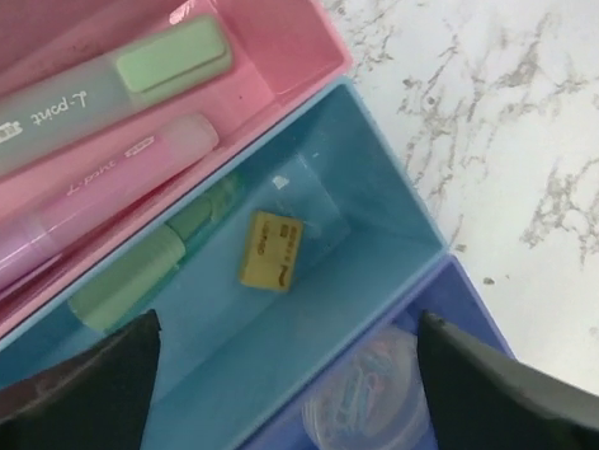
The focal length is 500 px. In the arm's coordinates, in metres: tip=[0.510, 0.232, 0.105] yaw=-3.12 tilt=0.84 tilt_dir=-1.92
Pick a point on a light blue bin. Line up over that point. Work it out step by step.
Light blue bin: at (243, 346)
Spot straight below the gripper: (219, 288)
Offset right in the picture ≈ 0.007 m
Offset up in the picture ≈ -0.024 m
Picture right, in the arm's axes = (cos(yaw), sin(yaw)) = (cos(-3.12), sin(-3.12)) = (-1.000, -0.022)
Picture up, in the arm's axes = (-sin(yaw), cos(yaw)) = (0.022, -1.000)
Move = offset right × picture right + offset up × picture up = 0.007 × (-1.000, -0.022) + (-0.024) × (0.022, -1.000) = (-0.008, 0.024) m
Goal = tip + move = (0.510, 0.232) + (-0.008, 0.024) = (0.502, 0.256) m
Distance to move = √((-0.008)² + 0.024²) = 0.025 m
Lined up already (within 0.02 m)? 0.025 ≥ 0.02, so no
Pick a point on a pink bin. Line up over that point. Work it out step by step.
Pink bin: at (32, 14)
Spot straight below the gripper: (219, 288)
Offset right in the picture ≈ -0.068 m
Offset up in the picture ≈ 0.095 m
Picture right, in the arm's axes = (cos(yaw), sin(yaw)) = (cos(-3.12), sin(-3.12)) = (-1.000, -0.022)
Picture up, in the arm's axes = (-sin(yaw), cos(yaw)) = (0.022, -1.000)
Move = offset right × picture right + offset up × picture up = -0.068 × (-1.000, -0.022) + 0.095 × (0.022, -1.000) = (0.070, -0.094) m
Goal = tip + move = (0.510, 0.232) + (0.070, -0.094) = (0.580, 0.138) m
Distance to move = √(0.070² + (-0.094)²) = 0.117 m
Lined up already (within 0.02 m)? 0.117 ≥ 0.02, so no
